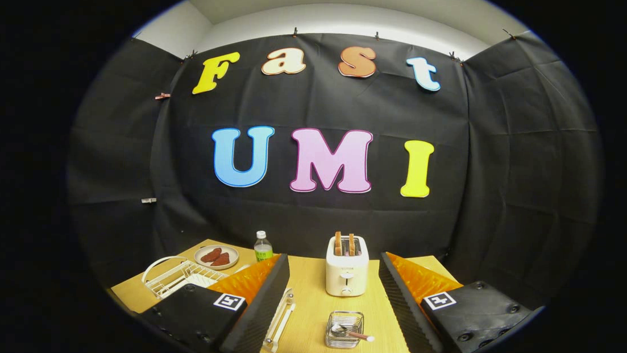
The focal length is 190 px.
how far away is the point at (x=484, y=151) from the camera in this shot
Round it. 63 cm
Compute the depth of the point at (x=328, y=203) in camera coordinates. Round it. 77 cm
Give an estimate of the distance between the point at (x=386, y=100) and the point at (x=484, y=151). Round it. 59 cm
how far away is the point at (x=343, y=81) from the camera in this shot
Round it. 75 cm
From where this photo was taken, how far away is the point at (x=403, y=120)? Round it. 73 cm
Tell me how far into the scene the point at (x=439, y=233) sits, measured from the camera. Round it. 74 cm
